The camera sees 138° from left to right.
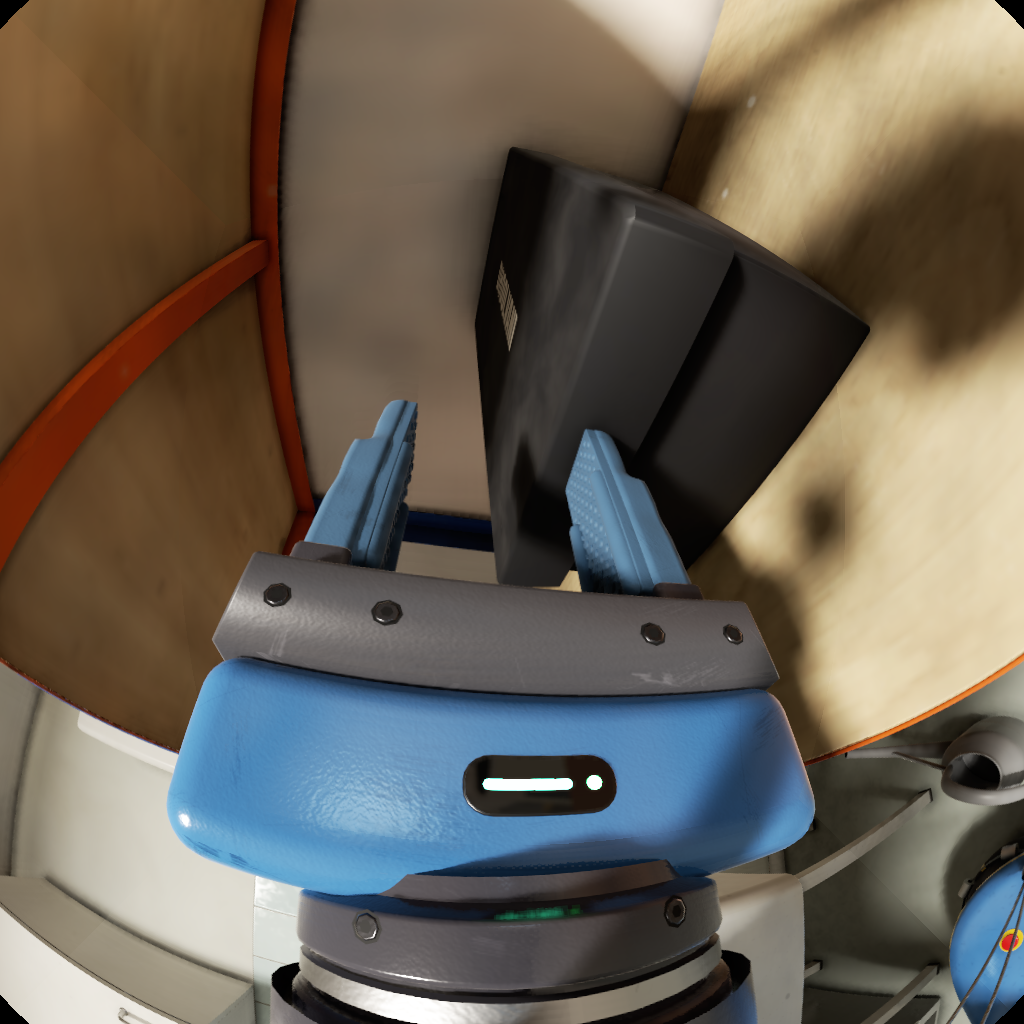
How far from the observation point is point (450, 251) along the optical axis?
14.96 inches

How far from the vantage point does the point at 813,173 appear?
0.13m

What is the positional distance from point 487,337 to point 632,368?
0.762 ft

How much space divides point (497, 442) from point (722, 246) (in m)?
0.18

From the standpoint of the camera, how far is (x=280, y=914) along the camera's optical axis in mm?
565

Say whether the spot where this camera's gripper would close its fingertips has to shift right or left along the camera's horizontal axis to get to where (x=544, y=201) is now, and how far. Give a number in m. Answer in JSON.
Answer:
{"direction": "right", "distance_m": 0.022}

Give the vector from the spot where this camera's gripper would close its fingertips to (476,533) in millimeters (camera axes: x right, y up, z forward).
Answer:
(-56, -60, 578)

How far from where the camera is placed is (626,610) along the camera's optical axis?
0.07m

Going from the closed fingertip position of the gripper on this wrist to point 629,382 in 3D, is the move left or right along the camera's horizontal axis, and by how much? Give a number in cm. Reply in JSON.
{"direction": "right", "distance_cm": 4.5}

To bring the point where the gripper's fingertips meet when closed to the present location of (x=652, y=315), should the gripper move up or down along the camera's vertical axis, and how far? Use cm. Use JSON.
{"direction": "up", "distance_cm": 3.6}

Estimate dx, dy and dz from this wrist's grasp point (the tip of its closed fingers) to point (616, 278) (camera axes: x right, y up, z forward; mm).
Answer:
(35, 42, -48)

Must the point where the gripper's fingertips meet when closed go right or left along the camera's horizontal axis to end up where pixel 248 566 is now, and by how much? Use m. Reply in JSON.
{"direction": "left", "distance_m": 0.038}

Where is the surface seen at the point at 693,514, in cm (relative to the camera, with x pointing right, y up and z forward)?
(9.5, -0.1, 20.7)

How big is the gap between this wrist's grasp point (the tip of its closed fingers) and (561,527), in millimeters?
60

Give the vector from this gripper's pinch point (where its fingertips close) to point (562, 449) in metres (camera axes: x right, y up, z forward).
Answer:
(0.024, 0.000, 0.004)

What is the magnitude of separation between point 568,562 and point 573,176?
18.3cm

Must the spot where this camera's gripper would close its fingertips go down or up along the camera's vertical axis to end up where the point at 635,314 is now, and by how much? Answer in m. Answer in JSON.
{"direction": "up", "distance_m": 0.036}

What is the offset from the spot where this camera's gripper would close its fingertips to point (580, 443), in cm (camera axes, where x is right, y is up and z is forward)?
(3.1, 0.2, 0.2)

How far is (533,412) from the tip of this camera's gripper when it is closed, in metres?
0.04

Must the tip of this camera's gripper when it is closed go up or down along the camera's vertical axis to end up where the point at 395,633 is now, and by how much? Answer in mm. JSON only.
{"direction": "down", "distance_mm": 41}
